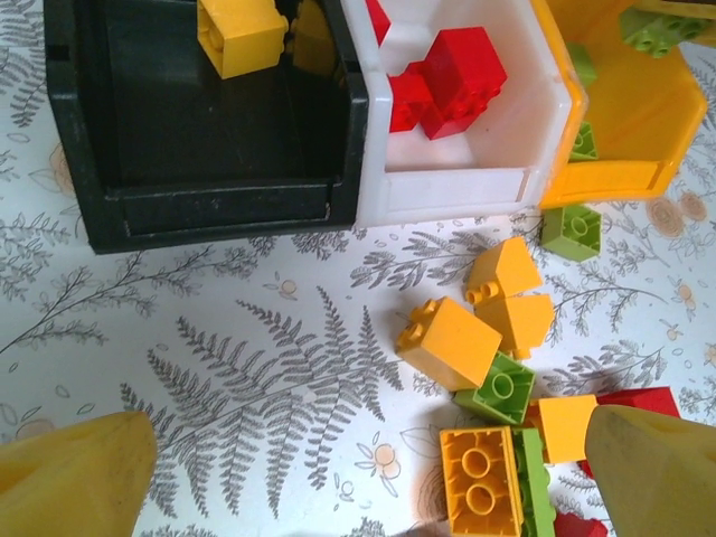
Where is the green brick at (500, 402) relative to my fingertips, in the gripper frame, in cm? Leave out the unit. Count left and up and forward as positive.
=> (-7.4, -9.7, 11.2)
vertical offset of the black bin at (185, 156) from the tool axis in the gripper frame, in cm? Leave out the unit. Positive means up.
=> 2.4
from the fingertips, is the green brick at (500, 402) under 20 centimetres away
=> yep
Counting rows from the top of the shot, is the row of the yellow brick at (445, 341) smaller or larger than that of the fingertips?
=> smaller
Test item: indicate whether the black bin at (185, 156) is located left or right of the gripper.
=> left
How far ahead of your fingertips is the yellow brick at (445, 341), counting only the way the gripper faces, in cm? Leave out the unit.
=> 11.1
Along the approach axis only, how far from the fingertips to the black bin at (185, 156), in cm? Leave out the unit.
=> 16.9
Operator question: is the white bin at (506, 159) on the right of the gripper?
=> yep
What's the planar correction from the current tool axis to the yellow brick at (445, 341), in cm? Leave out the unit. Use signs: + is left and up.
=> (-4.0, -5.6)
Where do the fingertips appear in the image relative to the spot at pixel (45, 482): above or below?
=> above
